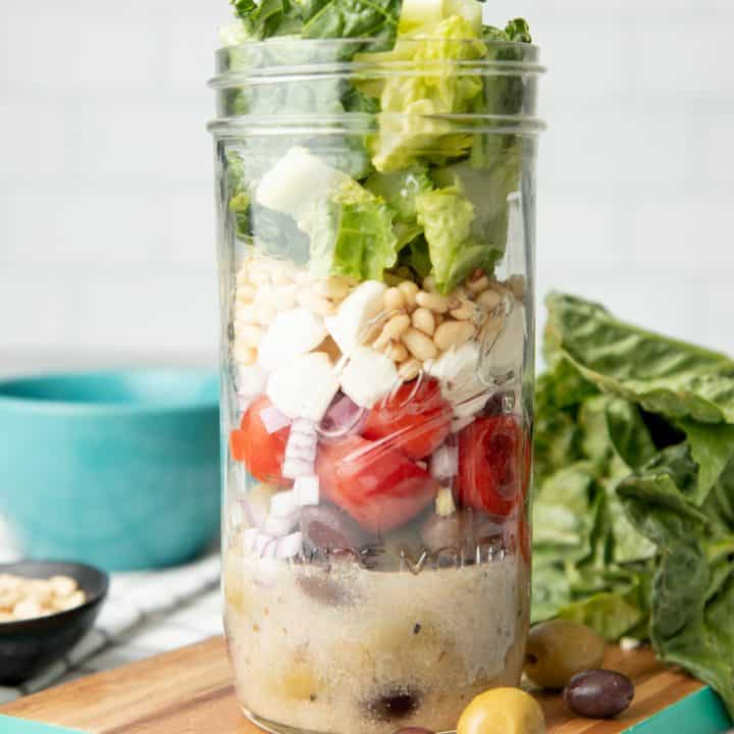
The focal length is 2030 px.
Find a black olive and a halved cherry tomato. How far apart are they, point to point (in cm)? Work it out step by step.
Black olive: at (598, 693), depth ~ 53.3 cm
Halved cherry tomato: at (374, 482), depth ~ 50.5 cm
Offset across the image ~ 8.2 cm
Depth offset = 53.3 - 50.5 = 2.8 cm
Distance = sqrt(offset across the image**2 + depth offset**2) = sqrt(8.2**2 + 2.8**2) = 8.7 cm
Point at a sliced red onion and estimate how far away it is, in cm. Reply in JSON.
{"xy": [301, 450], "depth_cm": 51.0}
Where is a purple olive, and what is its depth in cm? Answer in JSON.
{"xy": [331, 529], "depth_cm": 51.3}
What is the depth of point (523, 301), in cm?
53.2
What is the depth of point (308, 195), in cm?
50.4
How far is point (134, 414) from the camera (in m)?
0.72
